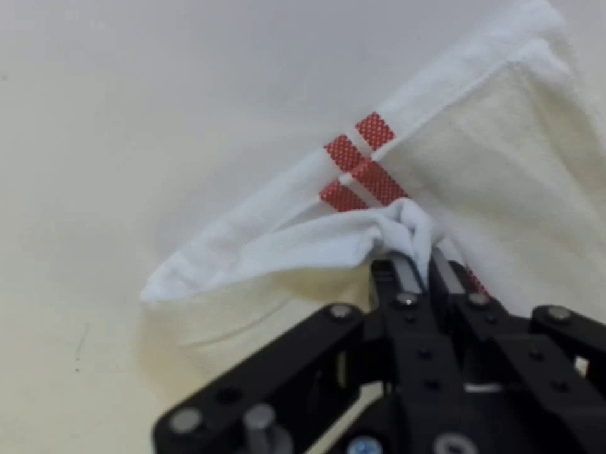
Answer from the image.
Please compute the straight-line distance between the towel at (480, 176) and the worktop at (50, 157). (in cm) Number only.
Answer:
17.1
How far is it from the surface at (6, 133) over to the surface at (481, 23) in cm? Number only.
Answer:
18.5
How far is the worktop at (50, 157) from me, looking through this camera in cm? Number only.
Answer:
19.0
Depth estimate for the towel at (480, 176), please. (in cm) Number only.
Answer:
18.2
